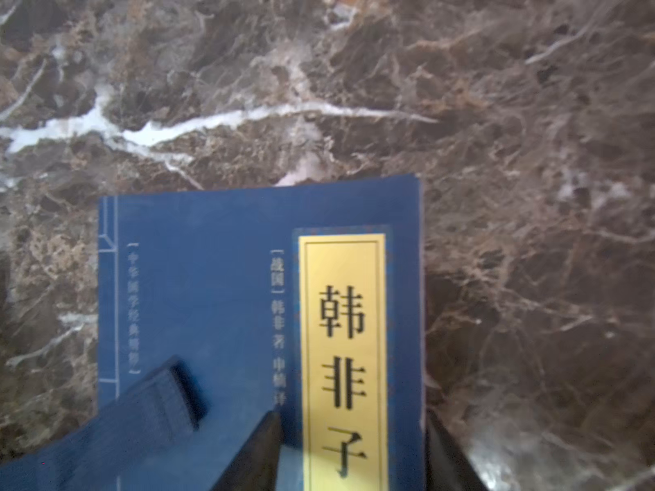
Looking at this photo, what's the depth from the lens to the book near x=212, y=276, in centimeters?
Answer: 10.0 cm
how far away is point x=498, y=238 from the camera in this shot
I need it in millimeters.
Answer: 91 mm
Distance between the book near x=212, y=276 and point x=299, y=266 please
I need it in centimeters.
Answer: 3.3 cm
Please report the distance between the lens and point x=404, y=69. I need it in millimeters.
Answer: 100 mm
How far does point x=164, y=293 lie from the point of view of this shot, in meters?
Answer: 0.107 m
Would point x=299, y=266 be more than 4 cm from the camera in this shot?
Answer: Yes
